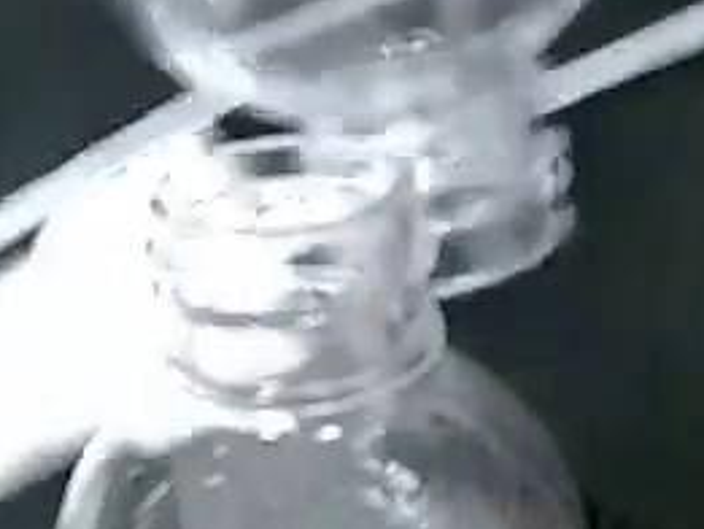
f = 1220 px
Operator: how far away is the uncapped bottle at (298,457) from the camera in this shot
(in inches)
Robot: about 3.8 inches
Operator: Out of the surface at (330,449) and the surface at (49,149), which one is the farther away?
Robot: the surface at (49,149)
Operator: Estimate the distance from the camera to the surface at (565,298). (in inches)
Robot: about 5.3 inches
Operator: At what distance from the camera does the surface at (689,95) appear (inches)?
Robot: about 5.0 inches
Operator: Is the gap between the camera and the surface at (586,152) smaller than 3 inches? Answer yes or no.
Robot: no
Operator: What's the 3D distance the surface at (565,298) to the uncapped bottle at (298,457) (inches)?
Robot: about 1.9 inches
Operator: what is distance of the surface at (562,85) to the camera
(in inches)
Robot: about 4.9 inches
